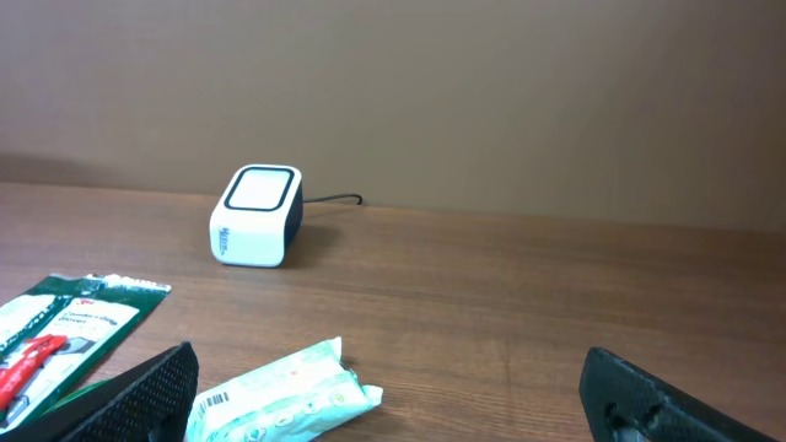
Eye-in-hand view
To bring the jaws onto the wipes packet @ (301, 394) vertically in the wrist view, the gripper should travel 15 cm down.
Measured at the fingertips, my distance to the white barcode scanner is 39 cm.
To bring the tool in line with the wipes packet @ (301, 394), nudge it left.
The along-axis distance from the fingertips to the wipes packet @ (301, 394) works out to 12 cm.
